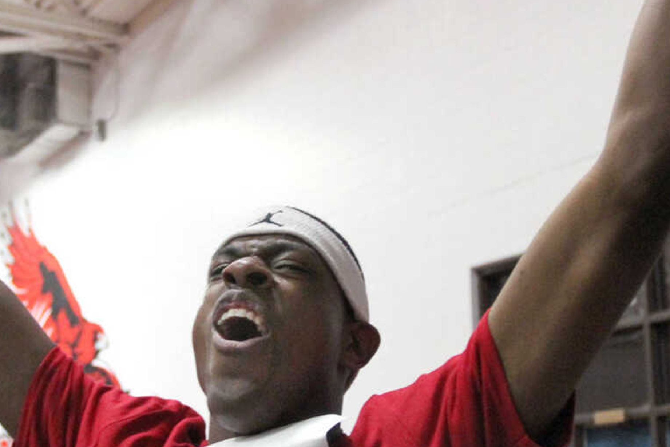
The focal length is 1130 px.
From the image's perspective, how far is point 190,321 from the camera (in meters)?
12.7

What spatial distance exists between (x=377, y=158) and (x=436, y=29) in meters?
1.28

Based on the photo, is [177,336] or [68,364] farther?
[177,336]

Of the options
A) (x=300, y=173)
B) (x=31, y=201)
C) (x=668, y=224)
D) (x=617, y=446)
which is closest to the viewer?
(x=668, y=224)

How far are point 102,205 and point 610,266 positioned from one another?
47.8 feet

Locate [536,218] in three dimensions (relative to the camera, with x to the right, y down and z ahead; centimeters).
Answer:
(158, -3, 913)

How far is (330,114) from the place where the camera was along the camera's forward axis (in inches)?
451

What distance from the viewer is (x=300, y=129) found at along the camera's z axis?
11.8 m

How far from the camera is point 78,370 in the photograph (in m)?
1.62

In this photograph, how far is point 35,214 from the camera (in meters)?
17.1

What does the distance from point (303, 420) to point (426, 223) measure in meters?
8.74

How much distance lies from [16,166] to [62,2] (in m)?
3.84

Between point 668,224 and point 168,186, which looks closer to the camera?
point 668,224

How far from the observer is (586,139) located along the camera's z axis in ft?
28.9

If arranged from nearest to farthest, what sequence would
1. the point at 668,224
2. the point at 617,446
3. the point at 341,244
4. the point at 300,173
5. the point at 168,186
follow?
the point at 668,224
the point at 341,244
the point at 617,446
the point at 300,173
the point at 168,186

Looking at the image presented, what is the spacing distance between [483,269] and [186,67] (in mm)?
5826

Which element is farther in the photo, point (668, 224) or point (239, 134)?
point (239, 134)

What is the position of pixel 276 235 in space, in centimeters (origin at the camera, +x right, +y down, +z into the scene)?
(-8, 2, 157)

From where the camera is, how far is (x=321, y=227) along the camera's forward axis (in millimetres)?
1590

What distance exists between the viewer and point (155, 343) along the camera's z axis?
1373 cm

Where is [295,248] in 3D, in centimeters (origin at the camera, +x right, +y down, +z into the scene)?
(-6, 3, 156)

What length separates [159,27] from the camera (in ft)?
48.4

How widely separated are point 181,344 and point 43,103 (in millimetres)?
4477
